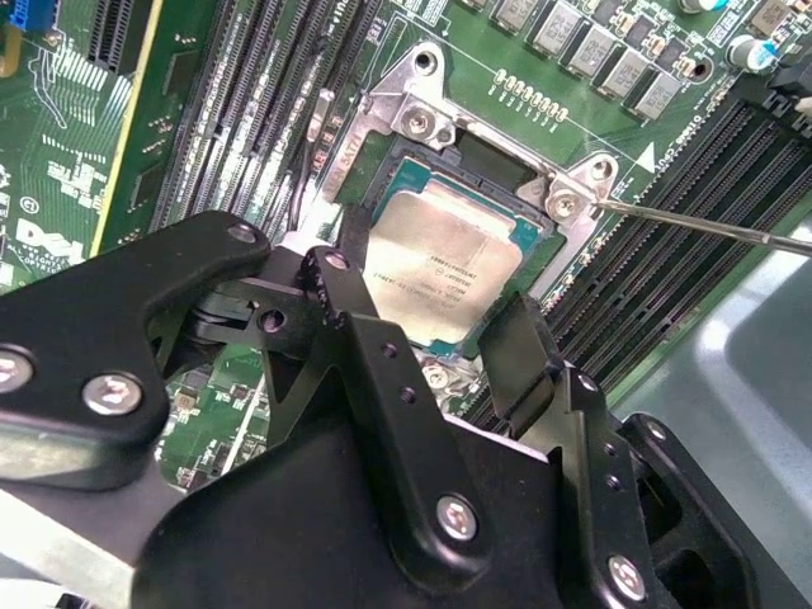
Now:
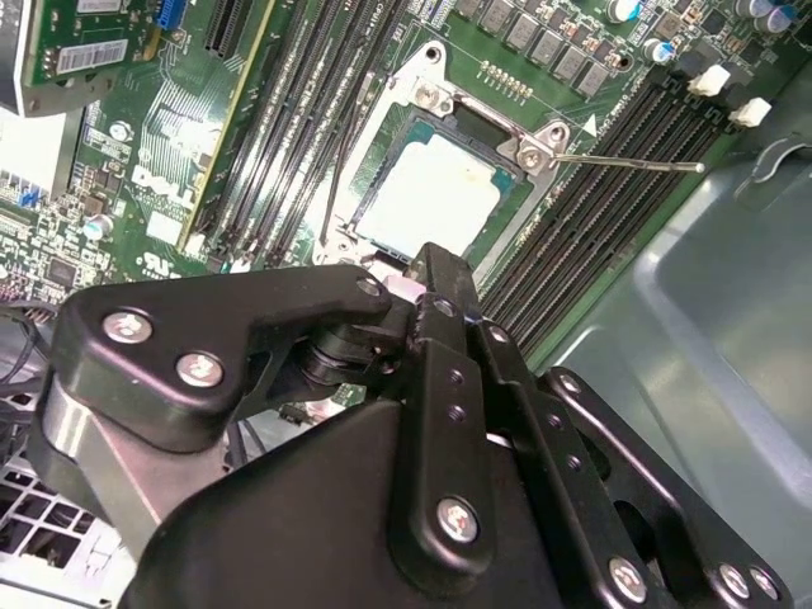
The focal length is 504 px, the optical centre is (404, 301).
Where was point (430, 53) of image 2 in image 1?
[422, 61]
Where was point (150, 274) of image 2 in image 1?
hidden
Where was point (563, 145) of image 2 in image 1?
[609, 185]
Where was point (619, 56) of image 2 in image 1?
[694, 61]
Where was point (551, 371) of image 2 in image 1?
on the gripper
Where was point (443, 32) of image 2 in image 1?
[440, 29]
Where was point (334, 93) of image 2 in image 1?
[285, 118]
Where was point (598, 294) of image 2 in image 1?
[645, 371]
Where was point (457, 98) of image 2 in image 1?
[461, 124]
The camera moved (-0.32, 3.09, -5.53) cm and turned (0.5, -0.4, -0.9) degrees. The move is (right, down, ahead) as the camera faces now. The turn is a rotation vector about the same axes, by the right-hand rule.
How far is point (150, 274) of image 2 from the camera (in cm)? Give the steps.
Same point in image 1: hidden, so can't triangulate
Depth ≈ 23.0 cm
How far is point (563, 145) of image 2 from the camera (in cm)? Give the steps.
Same point in image 1: (609, 185)
Lens distortion: small
With the camera's turn undone = (609, 185) rotated by (-0.5, 0.4, 0.9) degrees = (614, 193)
Disparity in x = 614 - 563 = 51 px
Pixels from centre = 614 - 404 = 210 px
Depth = (focal length * move right - pixels from centre * move ahead) / disparity = (504 * (-0.32) - 210 * (-5.53)) / 51 = (-161.28 - (-1161.3)) / 51 = 1000.02 / 51 = 19.6 cm
